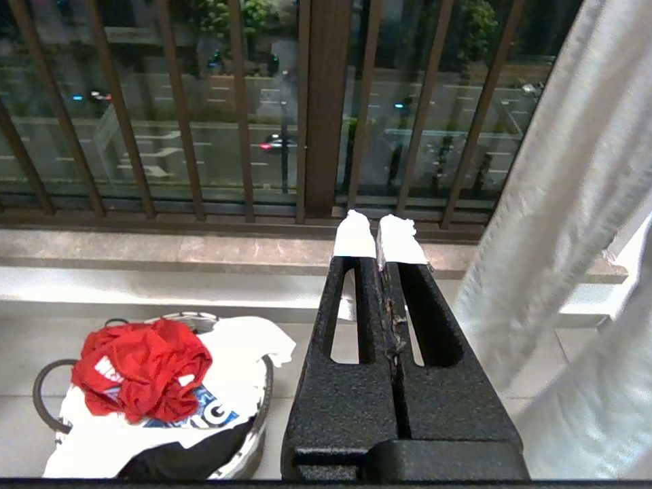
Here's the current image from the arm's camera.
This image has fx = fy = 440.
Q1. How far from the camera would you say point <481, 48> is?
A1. 886 millimeters

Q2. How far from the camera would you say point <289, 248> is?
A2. 1163 millimeters

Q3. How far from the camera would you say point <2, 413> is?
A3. 1153 millimeters

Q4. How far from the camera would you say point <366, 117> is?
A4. 991 millimeters

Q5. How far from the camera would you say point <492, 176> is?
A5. 1104 millimeters

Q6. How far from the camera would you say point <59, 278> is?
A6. 1314 millimeters

